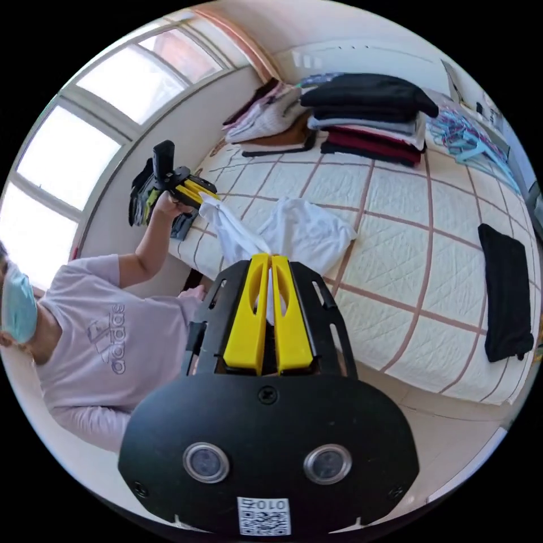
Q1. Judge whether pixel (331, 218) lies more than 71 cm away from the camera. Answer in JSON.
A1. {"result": false}

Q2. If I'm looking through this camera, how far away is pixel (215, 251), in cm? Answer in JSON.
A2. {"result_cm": 61.4}

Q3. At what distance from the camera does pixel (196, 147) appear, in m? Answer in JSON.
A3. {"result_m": 0.980}

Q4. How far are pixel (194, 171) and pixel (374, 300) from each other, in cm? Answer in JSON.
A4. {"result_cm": 150.4}

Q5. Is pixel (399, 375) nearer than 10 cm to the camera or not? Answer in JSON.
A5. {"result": false}

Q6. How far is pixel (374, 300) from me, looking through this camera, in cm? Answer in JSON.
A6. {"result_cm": 31.2}

